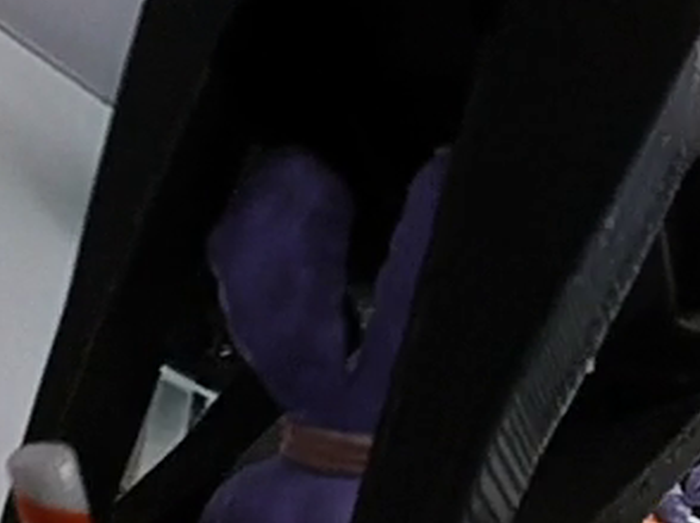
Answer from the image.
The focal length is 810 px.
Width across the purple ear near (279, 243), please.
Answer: 0.5 in
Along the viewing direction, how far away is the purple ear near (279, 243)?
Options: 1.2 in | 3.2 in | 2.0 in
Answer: 3.2 in
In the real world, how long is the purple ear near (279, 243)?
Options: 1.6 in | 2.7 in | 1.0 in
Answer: 1.0 in
